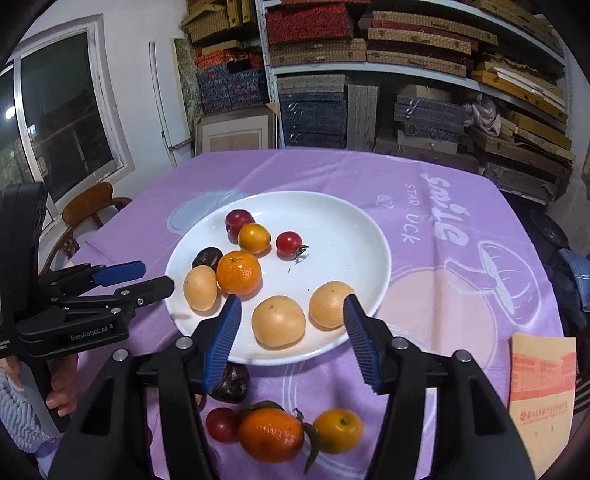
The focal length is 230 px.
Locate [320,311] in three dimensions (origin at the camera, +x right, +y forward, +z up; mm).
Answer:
(25, 187, -59)

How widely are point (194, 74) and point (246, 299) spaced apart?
5.710 ft

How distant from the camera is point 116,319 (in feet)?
0.327

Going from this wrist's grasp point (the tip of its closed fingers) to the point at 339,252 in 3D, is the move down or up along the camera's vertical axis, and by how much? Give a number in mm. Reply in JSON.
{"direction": "up", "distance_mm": 25}

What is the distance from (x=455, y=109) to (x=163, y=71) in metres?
1.758

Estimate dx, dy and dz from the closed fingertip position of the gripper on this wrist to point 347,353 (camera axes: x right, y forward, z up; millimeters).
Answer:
(49, 53, -63)

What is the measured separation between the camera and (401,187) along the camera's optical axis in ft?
1.303

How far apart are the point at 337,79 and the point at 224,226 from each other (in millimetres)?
1128

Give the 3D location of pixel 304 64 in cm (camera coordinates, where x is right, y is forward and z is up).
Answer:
(7.2, 93.9, 96.0)

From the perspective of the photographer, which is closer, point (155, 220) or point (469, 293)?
point (469, 293)

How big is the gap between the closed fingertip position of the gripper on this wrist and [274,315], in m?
0.050

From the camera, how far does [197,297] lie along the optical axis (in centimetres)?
20.7

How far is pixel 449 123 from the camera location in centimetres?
84.6

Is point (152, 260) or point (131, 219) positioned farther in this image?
point (131, 219)

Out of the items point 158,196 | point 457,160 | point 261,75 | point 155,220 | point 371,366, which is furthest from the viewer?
point 261,75

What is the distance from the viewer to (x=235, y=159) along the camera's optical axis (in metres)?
0.615

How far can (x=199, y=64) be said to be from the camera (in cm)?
116.2

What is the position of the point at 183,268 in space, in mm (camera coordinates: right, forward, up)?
(-133, 256, -32)

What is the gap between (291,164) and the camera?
0.527 m

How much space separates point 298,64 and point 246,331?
1.295 meters

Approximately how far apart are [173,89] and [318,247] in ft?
5.169

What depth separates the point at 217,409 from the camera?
0.134 m

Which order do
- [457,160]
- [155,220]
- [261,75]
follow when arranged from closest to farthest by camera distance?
[155,220]
[457,160]
[261,75]

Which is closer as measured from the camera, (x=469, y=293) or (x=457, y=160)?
(x=469, y=293)

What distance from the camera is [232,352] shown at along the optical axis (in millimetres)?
170

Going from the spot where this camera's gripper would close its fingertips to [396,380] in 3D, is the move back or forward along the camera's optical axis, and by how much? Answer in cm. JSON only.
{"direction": "back", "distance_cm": 7.5}

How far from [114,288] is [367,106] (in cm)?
129.5
